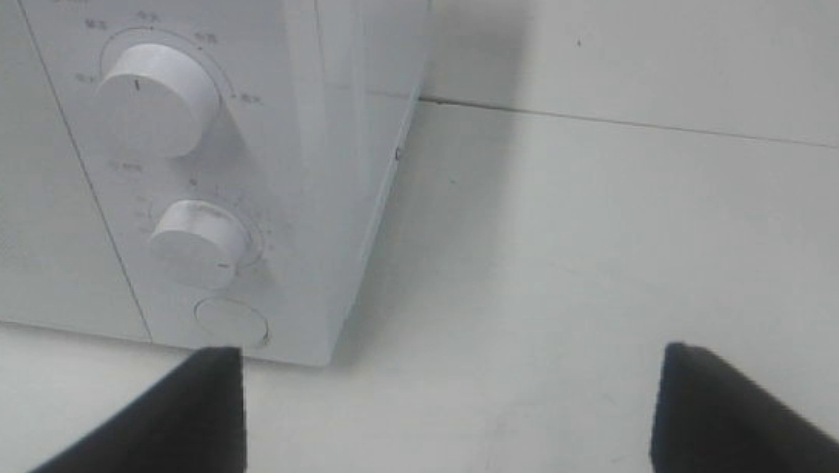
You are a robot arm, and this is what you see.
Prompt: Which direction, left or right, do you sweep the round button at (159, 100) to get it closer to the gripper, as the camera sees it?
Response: right

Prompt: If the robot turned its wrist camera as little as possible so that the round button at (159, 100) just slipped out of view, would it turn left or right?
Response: right

